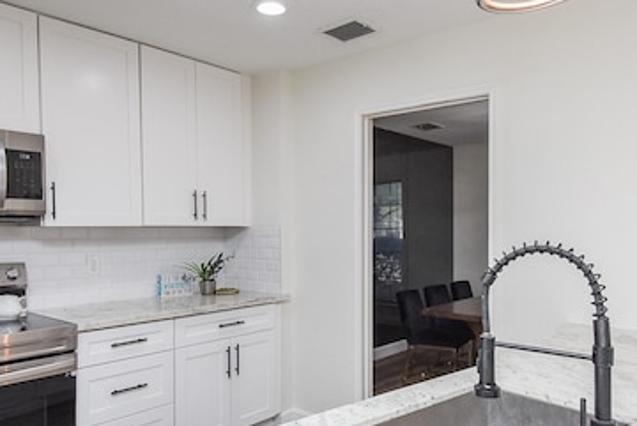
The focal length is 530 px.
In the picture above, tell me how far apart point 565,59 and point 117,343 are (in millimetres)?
2526

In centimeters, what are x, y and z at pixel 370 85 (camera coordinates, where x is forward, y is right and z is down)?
(320, 32, -75)

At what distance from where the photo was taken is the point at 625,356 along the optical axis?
1.69 metres

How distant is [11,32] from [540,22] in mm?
2482

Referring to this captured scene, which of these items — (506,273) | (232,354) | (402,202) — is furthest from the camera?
(402,202)

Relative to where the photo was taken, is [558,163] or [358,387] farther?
[358,387]

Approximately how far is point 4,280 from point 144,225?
73cm

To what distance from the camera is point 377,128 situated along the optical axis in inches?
204

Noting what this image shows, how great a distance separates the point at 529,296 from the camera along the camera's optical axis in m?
2.47

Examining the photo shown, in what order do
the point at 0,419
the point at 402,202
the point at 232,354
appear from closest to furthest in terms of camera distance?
the point at 0,419, the point at 232,354, the point at 402,202

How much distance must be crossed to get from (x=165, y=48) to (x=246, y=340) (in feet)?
5.89

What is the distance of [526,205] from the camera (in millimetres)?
2501

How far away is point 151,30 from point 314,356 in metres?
2.13

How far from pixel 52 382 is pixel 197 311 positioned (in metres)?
0.79

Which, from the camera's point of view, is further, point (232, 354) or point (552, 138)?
point (232, 354)

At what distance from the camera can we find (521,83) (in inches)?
101

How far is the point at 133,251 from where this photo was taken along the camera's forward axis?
3.39m

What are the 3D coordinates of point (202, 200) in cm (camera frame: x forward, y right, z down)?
(340, -72, -7)

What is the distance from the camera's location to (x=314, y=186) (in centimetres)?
346

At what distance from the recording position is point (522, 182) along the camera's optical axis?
8.27ft

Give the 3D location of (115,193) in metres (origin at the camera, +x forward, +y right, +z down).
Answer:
(2.98, -1.10, -0.10)

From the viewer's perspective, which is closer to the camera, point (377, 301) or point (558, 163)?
point (558, 163)

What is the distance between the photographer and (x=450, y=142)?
6.12 m
